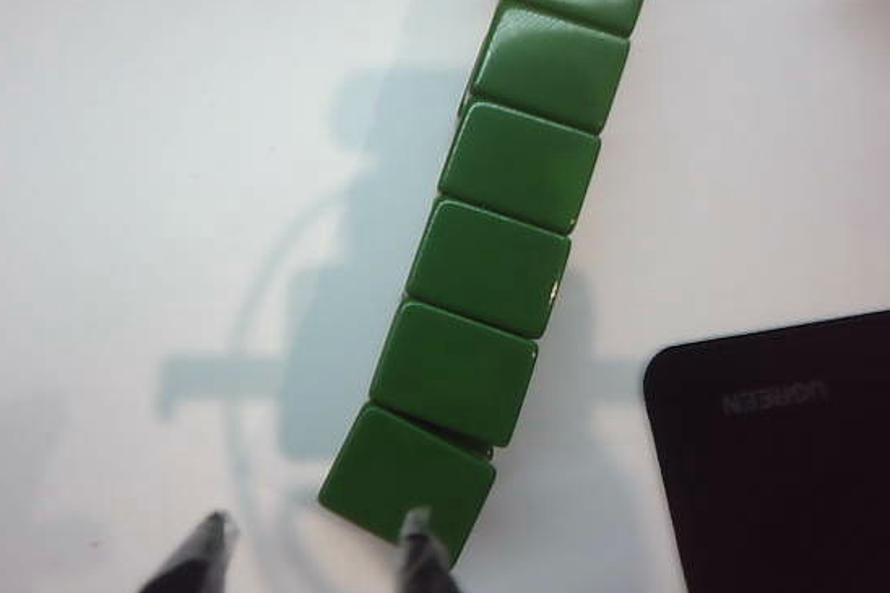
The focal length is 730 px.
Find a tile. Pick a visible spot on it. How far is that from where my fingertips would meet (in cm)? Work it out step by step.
Where the fingertips would meet: at (312, 547), depth ≈ 9.5 cm
Tile: at (393, 468), depth ≈ 21.4 cm
Ahead = object depth − fingertip depth = 21.4 − 9.5 = 11.9 cm
Right of the fingertips ≈ 1.2 cm
Down from the fingertips ≈ 2.5 cm
Distance = √(ahead² + right² + down²) = √(11.9² + 1.2² + 2.5²) = 12.2 cm
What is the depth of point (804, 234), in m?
0.267
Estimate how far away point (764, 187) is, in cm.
27.0
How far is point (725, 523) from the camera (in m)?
0.250
